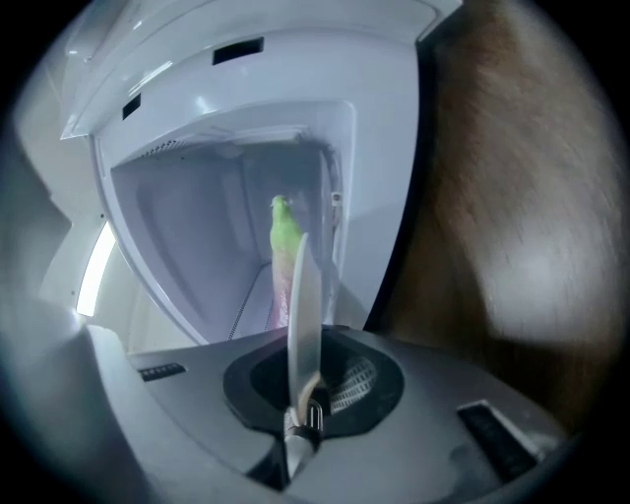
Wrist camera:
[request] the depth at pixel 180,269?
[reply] 13.6 centimeters
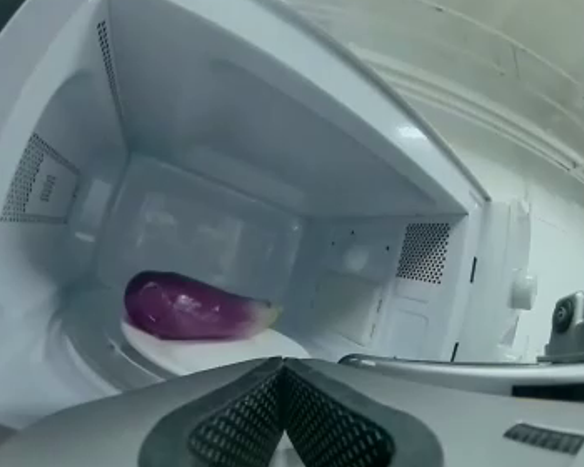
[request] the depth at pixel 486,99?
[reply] 185.2 centimeters
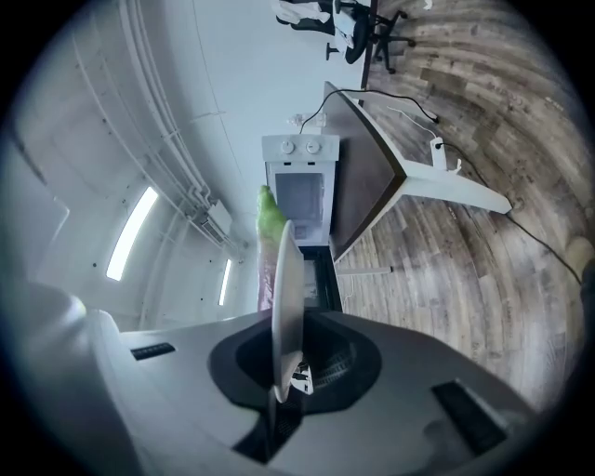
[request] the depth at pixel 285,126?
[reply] 184.8 centimeters
